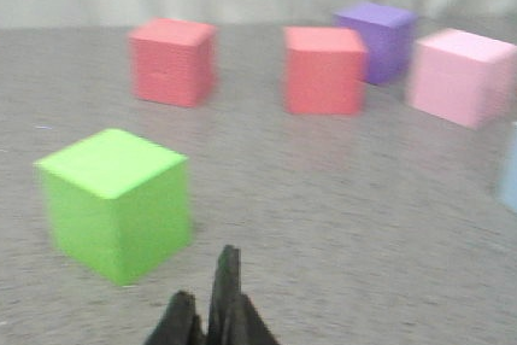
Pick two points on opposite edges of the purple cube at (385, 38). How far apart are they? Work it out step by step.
Real size: about 7.7 cm
Endpoints: (367, 3), (402, 70)
Size in the image = sqrt((402 - 367)^2 + (70 - 3)^2) = 76 px
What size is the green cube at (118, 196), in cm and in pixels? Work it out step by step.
Real size: about 9.3 cm
Endpoints: (103, 131), (138, 278)
Size in the image = sqrt((138 - 103)^2 + (278 - 131)^2) = 151 px
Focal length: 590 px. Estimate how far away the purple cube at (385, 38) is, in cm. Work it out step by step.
Distance from the camera = focal length * real size / size in the image = 590 * 7.7 / 76 = 59.8 cm
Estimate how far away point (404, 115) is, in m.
0.535
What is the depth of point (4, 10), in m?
0.723
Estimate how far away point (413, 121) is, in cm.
52.6
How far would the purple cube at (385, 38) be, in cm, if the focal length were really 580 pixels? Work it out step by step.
Distance from the camera = focal length * real size / size in the image = 580 * 7.7 / 76 = 58.8 cm
